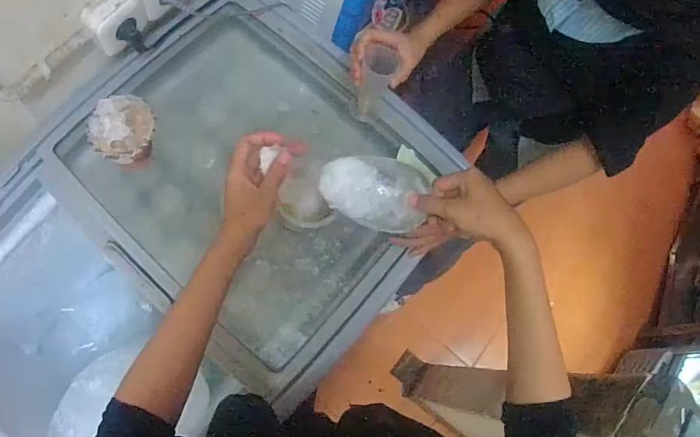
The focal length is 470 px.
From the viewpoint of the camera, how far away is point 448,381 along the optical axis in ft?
4.634

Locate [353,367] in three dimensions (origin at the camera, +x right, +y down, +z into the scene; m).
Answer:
(0.019, 0.467, 1.419)

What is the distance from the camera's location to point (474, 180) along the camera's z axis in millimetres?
493

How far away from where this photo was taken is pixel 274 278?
63.6 centimetres

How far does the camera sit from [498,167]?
0.919 metres

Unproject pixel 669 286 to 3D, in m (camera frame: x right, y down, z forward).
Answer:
(1.460, 0.300, 1.733)

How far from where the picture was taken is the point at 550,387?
40.6 centimetres

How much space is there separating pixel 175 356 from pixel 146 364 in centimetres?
3.1

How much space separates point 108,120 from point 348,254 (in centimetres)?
37.6

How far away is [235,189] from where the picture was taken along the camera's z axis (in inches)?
19.90

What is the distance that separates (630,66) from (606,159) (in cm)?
14.0

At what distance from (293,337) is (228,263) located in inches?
7.52

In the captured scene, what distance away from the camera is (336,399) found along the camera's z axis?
1362mm

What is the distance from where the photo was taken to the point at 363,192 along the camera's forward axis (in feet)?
1.812

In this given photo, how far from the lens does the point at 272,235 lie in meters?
0.646

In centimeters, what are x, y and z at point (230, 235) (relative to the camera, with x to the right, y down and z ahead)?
(-12.8, 1.8, 48.9)
